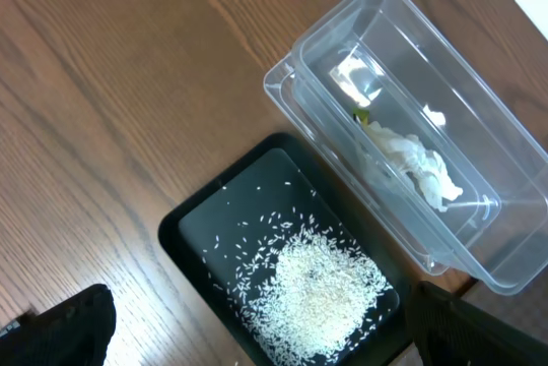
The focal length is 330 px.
Input: How far apart sideways are the gripper tips and the black tray @ (x=274, y=181), and in what direction?
Output: 0.8 in right
Input: Tell me how much farther the gripper must advance to line up with the black tray @ (x=274, y=181).
Output: 11.4 in
